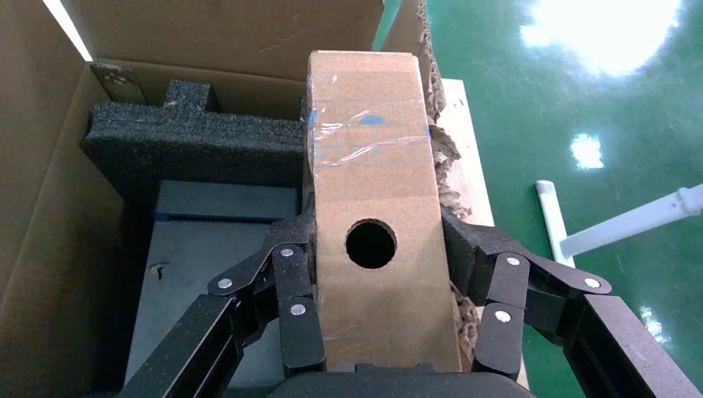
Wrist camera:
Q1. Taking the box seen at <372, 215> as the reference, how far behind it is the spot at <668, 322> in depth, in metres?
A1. 1.370 m

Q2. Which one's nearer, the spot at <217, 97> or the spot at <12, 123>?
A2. the spot at <12, 123>

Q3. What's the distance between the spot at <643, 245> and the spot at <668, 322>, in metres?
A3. 0.326 m

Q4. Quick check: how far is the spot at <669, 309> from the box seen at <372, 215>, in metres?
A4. 1.984 m

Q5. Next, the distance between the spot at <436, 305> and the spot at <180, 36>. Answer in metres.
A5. 0.354 m

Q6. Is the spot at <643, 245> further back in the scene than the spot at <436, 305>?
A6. yes

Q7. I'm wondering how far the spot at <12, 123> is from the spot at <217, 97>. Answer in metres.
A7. 0.190 m

